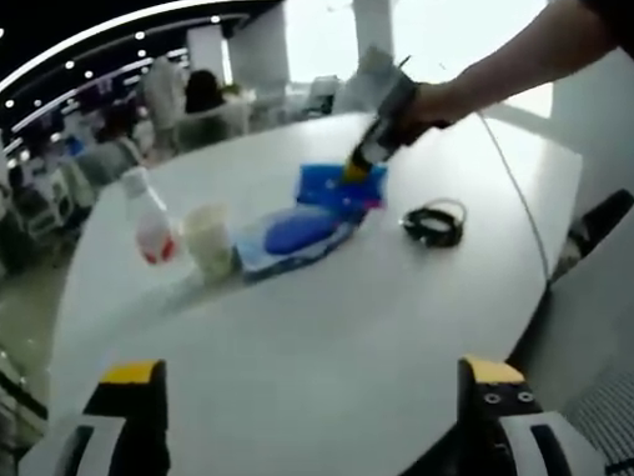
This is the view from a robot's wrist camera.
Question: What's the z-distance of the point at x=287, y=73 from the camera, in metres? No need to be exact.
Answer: The camera is 4.00 m from the point at x=287, y=73.

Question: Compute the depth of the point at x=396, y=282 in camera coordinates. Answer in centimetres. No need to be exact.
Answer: I'd say 31 cm.

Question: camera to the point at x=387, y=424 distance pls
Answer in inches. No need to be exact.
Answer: Looks like 7 in.

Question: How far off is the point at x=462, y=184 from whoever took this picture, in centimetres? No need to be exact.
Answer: The camera is 54 cm from the point at x=462, y=184.

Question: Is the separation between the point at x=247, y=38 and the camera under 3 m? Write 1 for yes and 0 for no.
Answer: 0

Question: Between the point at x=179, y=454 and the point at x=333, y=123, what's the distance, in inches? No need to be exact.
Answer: Best guess: 49 in.

